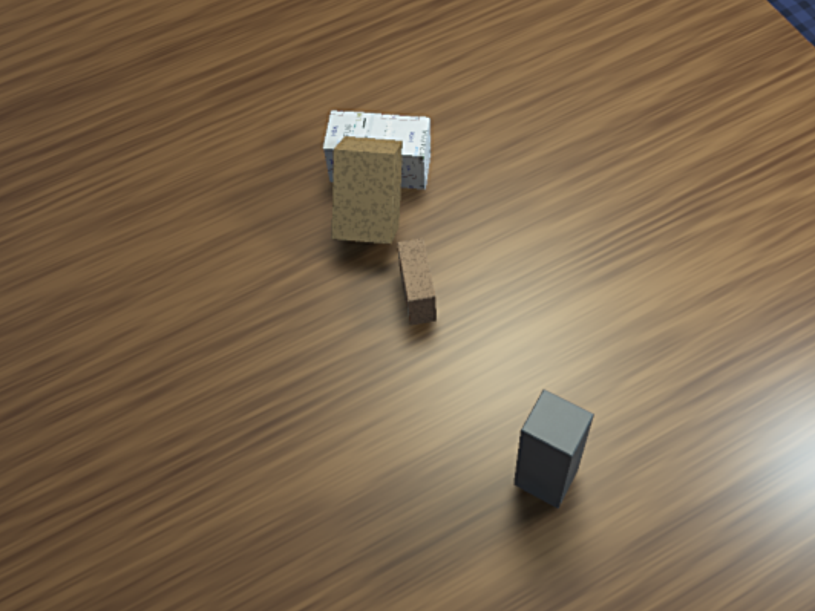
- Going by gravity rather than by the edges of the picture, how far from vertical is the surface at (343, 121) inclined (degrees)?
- 90°
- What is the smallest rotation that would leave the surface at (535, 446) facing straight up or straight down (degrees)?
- 89°
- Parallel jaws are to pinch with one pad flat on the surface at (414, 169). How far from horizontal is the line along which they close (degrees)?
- 0°
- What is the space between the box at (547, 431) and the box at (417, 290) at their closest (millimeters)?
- 124 millimetres
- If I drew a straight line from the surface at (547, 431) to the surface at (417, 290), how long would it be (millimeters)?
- 173 millimetres
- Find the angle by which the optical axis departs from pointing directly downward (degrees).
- 28°
